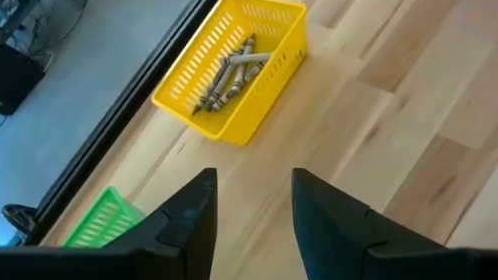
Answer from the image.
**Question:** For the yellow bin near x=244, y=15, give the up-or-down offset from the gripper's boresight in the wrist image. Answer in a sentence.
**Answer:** You need 0.051 m up.

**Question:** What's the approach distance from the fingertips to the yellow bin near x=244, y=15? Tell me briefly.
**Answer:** 0.299 m.

